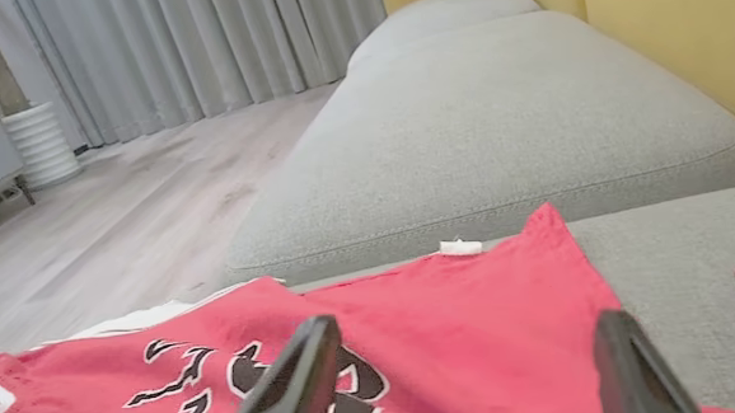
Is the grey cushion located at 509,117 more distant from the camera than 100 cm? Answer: Nope.
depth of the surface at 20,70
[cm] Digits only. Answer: 370.9
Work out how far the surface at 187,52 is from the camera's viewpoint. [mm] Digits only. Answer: 3831
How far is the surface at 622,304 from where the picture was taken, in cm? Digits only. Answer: 28.0
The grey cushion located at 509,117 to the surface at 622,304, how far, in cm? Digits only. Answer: 42.9
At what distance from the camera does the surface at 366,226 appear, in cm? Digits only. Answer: 60.4
